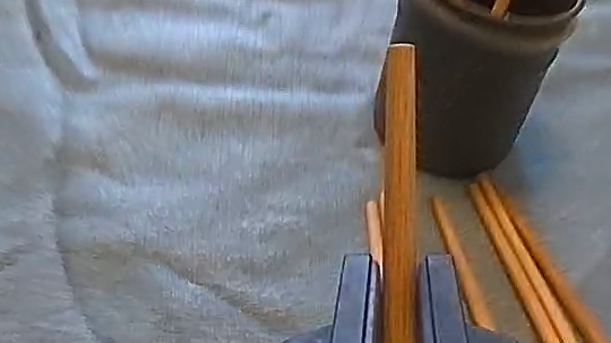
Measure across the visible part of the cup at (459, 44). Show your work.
Physical size ~ 7.1 cm
Opposite edges: (397, 12), (540, 86)
Size in the image = sqrt((540 - 397)**2 + (86 - 12)**2) = 161 px
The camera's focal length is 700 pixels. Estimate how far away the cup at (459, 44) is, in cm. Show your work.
Distance = focal length * physical size / size in the image = 700 * 7.1 / 161 = 30.9 cm
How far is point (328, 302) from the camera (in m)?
0.28
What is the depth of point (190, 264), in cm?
27.4
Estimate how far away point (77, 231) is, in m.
0.27
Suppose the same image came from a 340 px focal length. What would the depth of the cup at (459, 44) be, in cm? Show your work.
Distance = focal length * physical size / size in the image = 340 * 7.1 / 161 = 15.0 cm
